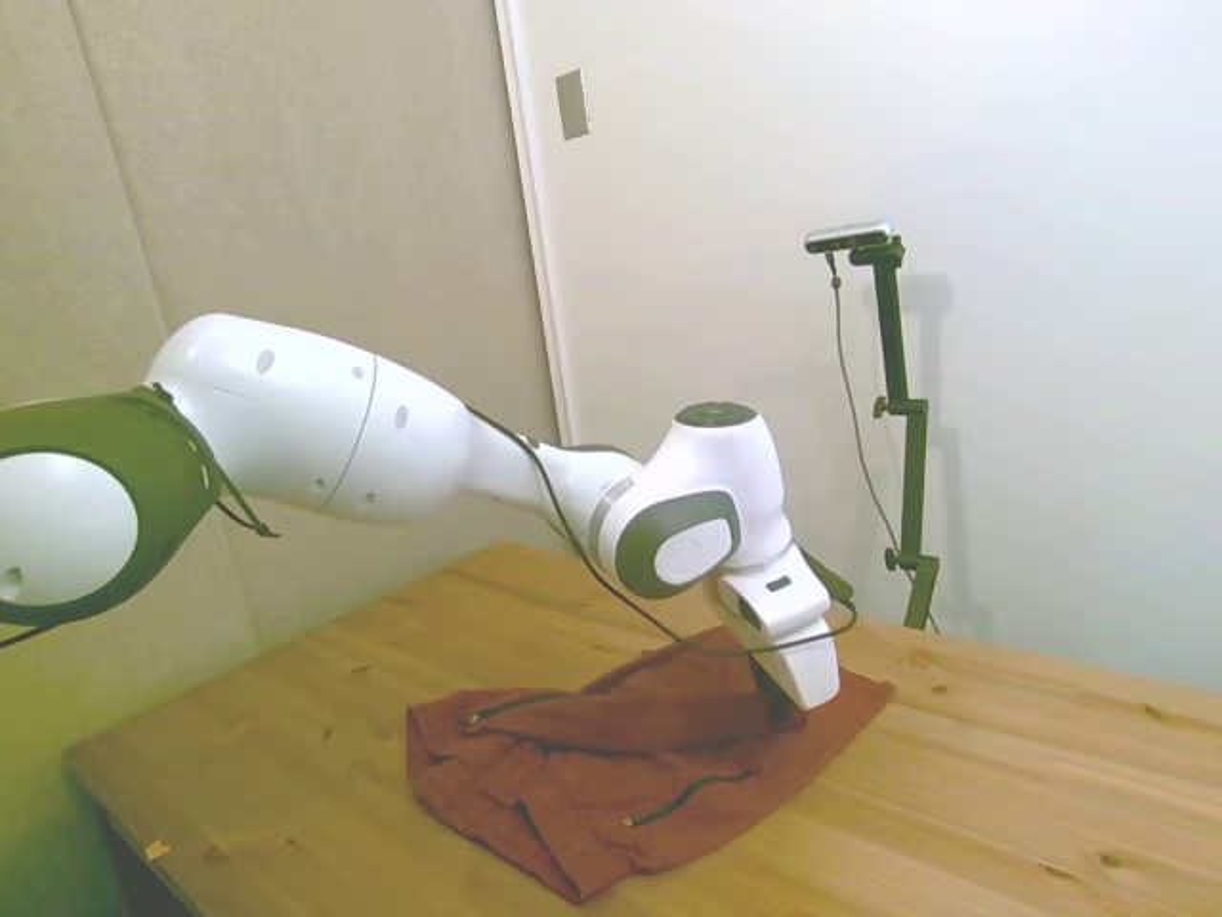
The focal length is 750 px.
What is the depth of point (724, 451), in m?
0.595
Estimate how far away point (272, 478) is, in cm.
43.6
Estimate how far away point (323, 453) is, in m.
0.435
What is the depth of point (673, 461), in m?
0.597
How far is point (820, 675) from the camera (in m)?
0.624
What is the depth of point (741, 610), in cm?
64.3
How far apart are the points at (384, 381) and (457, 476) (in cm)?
7.8
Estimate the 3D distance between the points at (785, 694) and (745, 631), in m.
0.082
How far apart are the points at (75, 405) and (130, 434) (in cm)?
3.0
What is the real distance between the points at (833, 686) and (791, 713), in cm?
13.7
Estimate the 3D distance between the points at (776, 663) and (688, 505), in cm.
18.7
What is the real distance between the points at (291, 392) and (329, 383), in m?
0.022
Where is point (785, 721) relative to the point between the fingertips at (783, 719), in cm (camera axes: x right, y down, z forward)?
-0.1, -0.2, -1.1
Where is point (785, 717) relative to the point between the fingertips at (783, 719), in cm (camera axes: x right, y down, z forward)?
-0.1, -0.7, -1.4
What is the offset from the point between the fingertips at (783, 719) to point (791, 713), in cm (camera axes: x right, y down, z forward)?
0.5, -1.0, -1.3
